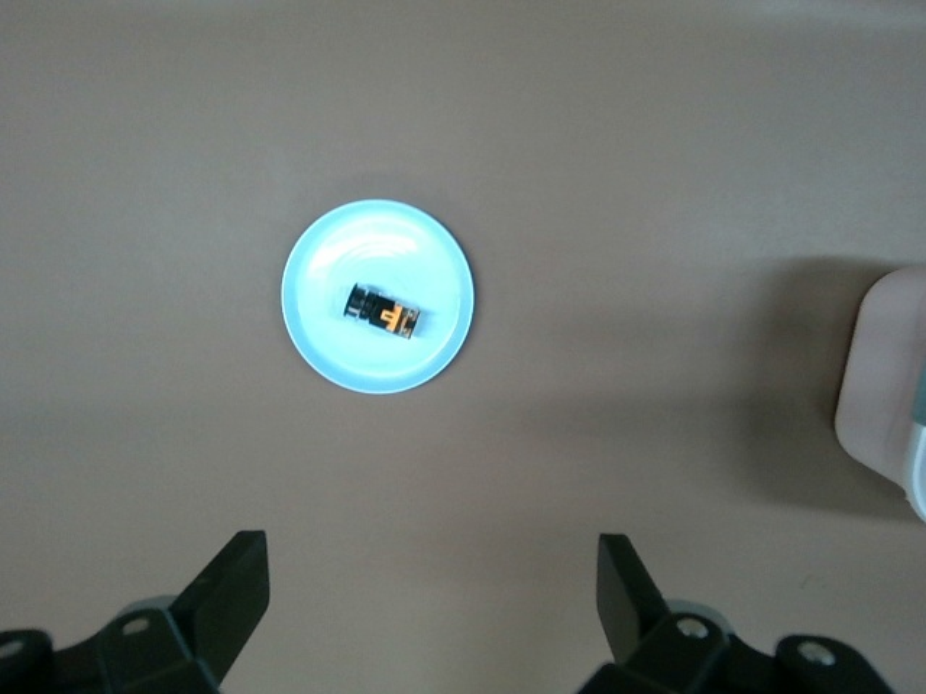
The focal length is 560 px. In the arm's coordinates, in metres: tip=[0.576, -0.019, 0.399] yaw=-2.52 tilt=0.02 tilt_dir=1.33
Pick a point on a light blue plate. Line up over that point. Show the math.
Light blue plate: pixel (387, 246)
Spot straight below the gripper: (462, 375)
Offset right in the image ≈ -0.071 m
Offset up in the image ≈ 0.129 m
Image right, in the arm's axes = (cos(yaw), sin(yaw)) = (cos(-2.52), sin(-2.52)) = (-0.813, -0.582)
Image up, in the arm's axes = (-sin(yaw), cos(yaw)) = (0.582, -0.813)
Move = offset right × image right + offset up × image up = -0.071 × (-0.813, -0.582) + 0.129 × (0.582, -0.813) = (0.133, -0.064) m
Goal = tip + move = (0.576, -0.019) + (0.133, -0.064) = (0.709, -0.083) m
Length of the move = √(0.133² + (-0.064)²) = 0.148 m
Lined up before moving (within 0.02 m)? 0.148 ≥ 0.02, so no
